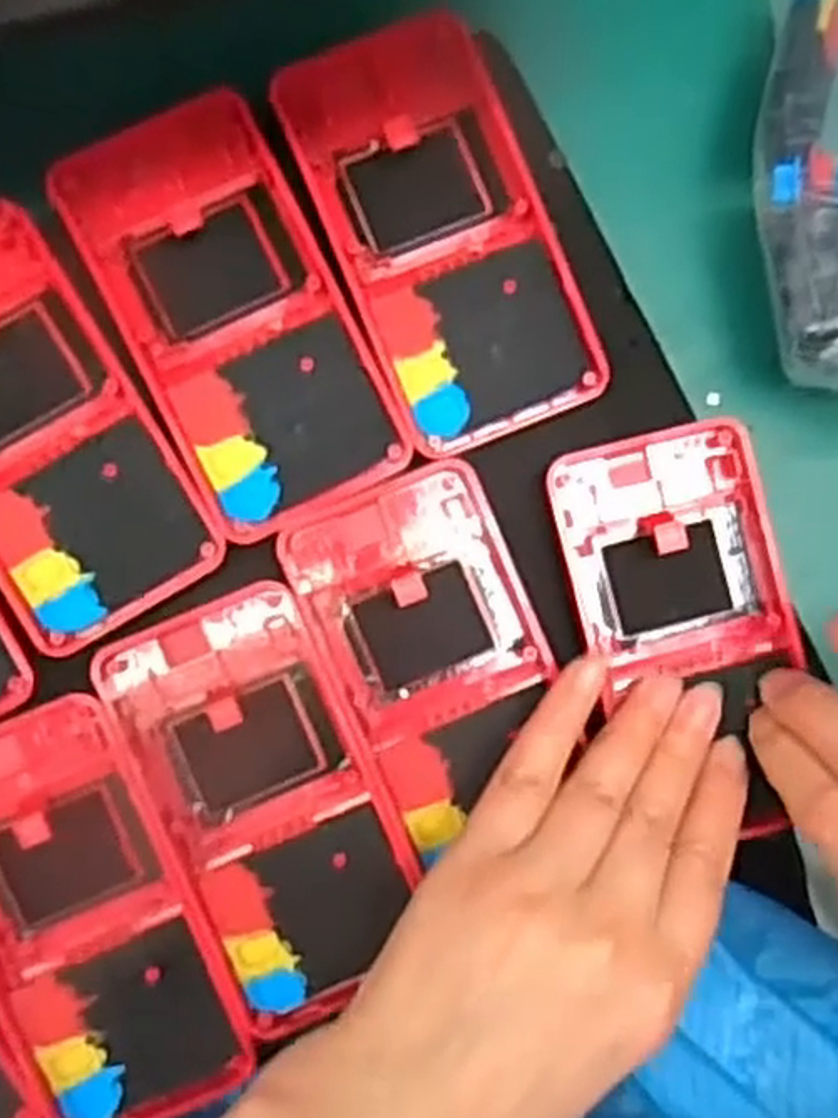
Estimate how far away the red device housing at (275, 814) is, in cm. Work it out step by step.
Edge pixels: (166, 620), (345, 1004)
Physical size ≈ 12.4 cm
Size in pixels = √((345 - 166)² + (1004 - 620)²) = 424 px
Focal length ≈ 1170 px
Depth = focal length · physical size / size in pixels = 1170 · 12.4 / 424 = 34.2 cm
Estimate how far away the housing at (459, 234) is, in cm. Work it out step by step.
Edge pixels: (358, 37), (519, 431)
Physical size ≈ 12.7 cm
Size in pixels = √((519 - 358)² + (431 - 37)²) = 426 px
Depth = focal length · physical size / size in pixels = 1170 · 12.7 / 426 = 34.9 cm
